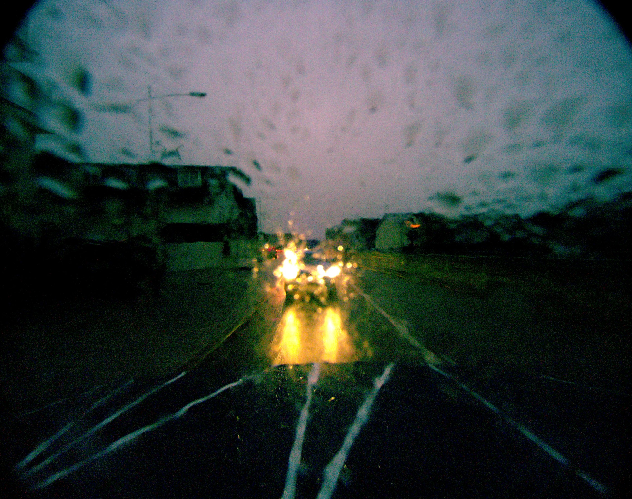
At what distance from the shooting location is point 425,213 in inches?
1772

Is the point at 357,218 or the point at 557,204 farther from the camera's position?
the point at 357,218

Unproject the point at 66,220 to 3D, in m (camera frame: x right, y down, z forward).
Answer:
(-21.31, -2.64, 18.86)

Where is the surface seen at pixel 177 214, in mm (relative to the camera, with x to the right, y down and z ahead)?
(-12451, -3320, 19828)

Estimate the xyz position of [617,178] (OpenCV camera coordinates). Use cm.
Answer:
(1713, -418, 1265)

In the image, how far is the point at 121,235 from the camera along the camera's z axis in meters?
19.4

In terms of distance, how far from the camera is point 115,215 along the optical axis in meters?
19.3

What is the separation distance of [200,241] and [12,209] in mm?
9109

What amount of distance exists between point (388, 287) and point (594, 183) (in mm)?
16240

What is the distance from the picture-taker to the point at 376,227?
56.4 meters

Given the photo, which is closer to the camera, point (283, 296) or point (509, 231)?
point (283, 296)

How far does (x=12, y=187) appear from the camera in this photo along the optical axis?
8.58 m

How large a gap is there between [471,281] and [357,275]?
6.59 meters

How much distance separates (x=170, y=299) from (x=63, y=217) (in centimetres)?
2057

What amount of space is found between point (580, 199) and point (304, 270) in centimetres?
1843

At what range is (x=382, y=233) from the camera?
178ft

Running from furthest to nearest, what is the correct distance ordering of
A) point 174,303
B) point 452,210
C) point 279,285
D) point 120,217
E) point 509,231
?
1. point 509,231
2. point 452,210
3. point 120,217
4. point 279,285
5. point 174,303

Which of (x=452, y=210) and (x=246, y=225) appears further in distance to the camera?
(x=452, y=210)

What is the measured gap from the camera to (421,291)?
8.65 m

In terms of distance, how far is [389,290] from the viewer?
8.95 metres

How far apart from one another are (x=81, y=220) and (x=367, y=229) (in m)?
57.2

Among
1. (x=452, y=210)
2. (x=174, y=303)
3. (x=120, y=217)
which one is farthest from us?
(x=452, y=210)

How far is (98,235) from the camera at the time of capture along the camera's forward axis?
19.2 meters
